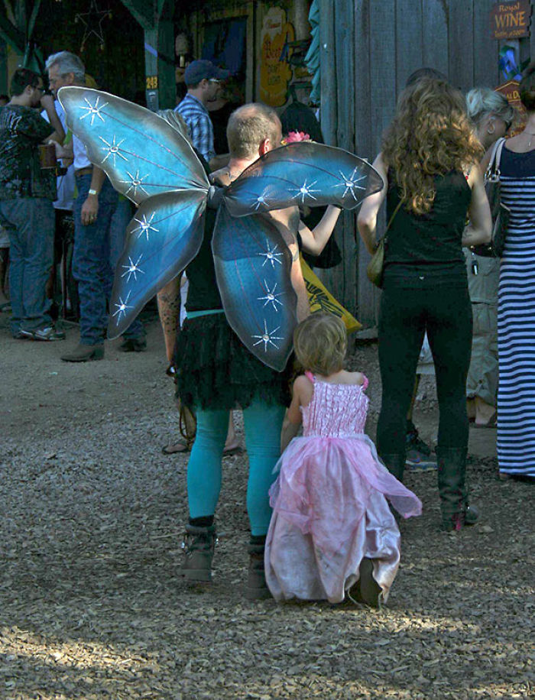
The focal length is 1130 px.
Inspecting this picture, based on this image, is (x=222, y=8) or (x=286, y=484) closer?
(x=286, y=484)

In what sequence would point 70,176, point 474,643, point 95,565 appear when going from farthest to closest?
point 70,176
point 95,565
point 474,643

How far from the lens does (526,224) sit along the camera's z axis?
5.10 meters

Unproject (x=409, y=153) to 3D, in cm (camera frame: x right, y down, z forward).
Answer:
(53, -73, 421)

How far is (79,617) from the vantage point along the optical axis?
3.67 meters

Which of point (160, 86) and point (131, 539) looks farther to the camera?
point (160, 86)

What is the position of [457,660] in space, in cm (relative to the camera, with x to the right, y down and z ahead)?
(55, 89, 324)

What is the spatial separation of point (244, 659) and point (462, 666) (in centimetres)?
63

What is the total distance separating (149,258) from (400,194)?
3.62ft

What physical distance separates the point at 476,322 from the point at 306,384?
97.7 inches

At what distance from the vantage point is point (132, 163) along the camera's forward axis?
146 inches

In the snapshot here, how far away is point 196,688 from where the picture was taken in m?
3.10

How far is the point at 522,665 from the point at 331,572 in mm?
706

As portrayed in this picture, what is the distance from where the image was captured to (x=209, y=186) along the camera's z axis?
12.3ft

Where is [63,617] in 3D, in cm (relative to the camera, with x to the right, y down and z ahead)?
(-67, 87, 368)

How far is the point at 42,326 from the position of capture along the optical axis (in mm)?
9328

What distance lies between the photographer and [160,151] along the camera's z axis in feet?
12.2

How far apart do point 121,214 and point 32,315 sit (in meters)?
1.37

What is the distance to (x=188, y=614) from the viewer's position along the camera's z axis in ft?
12.0

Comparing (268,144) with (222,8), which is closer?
(268,144)

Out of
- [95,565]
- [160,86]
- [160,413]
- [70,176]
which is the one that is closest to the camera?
[95,565]

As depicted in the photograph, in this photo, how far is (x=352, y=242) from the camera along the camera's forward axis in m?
7.82

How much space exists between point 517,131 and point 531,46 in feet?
1.78
